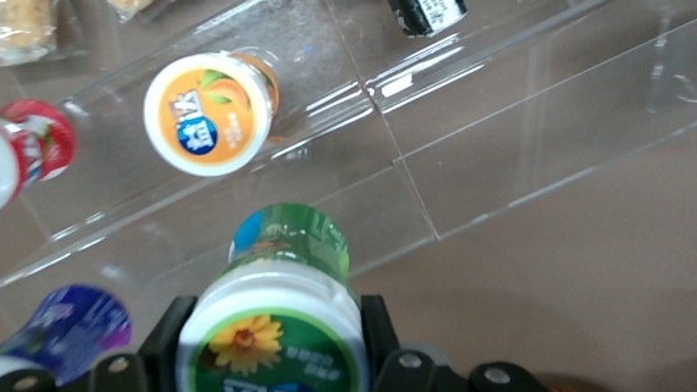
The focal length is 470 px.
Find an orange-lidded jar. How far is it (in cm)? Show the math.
Pixel: (210, 114)
Edges: (143, 114), (274, 114)
Apparent size = 274 − 143 = 131 px
True size ≈ 5.8 cm
Distance from the camera = focal length × true size ÷ apparent size = 470 × 5.8 ÷ 131 = 20.8 cm
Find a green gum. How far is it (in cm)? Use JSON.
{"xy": [272, 359], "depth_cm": 12.4}
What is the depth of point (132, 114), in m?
0.38
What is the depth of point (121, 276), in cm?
25.3
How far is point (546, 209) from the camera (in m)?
0.39
